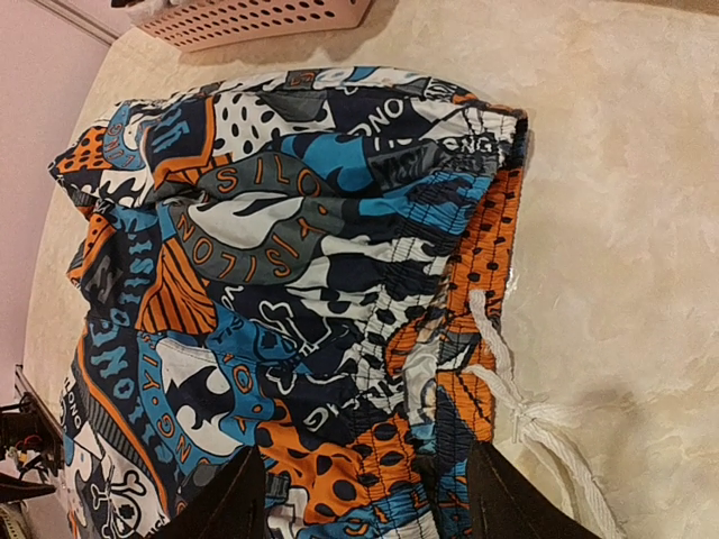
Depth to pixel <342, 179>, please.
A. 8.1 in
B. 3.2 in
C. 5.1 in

A. 8.1 in

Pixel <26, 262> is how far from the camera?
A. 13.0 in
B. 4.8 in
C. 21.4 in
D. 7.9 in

C. 21.4 in

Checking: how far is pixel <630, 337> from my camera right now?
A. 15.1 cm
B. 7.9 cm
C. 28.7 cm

A. 15.1 cm

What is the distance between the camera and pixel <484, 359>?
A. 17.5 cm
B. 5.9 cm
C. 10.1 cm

A. 17.5 cm

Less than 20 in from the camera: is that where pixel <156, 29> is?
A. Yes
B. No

A. Yes

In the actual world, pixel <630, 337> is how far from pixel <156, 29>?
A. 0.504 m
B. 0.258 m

A. 0.504 m

